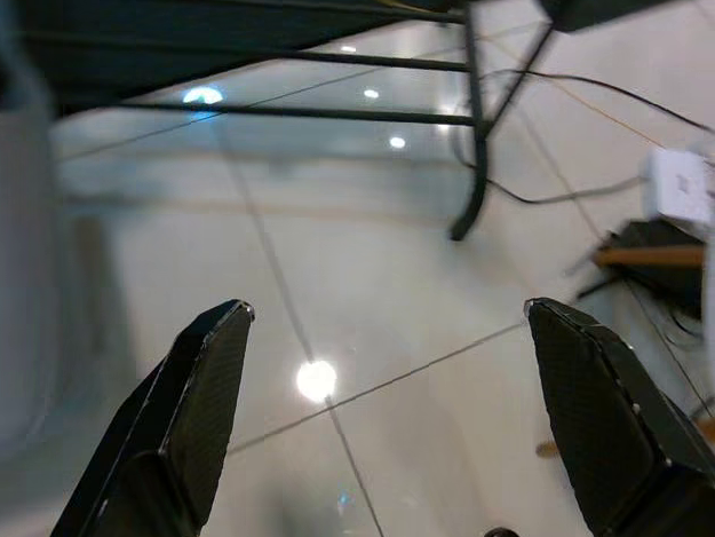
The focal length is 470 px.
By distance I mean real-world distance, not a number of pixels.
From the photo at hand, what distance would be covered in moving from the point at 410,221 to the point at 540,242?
256mm

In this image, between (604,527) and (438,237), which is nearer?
(604,527)

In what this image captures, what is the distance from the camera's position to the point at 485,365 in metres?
0.81

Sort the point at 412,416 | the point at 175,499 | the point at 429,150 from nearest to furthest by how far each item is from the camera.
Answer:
the point at 175,499 < the point at 412,416 < the point at 429,150

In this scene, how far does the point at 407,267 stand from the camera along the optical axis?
861mm

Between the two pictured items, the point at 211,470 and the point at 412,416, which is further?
the point at 412,416

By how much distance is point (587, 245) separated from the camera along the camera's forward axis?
90.4cm

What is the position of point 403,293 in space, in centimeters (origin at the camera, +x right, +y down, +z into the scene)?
(8.0, 4.5, 84.4)

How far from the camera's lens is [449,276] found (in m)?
0.86

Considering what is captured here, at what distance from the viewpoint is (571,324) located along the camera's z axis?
0.304 feet

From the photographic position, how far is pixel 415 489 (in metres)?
0.75

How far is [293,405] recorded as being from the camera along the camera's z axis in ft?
2.57

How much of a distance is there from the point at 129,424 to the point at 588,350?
0.08m

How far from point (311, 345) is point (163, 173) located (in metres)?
0.45

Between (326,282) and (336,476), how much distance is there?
12.79 inches

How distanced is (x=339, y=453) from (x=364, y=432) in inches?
2.10

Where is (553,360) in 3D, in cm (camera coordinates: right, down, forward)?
(4.0, 1.9, 9.7)

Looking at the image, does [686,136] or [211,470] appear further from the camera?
[686,136]

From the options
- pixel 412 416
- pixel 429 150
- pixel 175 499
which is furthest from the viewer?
pixel 429 150

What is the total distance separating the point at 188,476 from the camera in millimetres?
74

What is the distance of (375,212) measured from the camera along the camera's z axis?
0.90m

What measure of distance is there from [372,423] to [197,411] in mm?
745

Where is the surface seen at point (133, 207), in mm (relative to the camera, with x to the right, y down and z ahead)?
(-425, -115, 884)
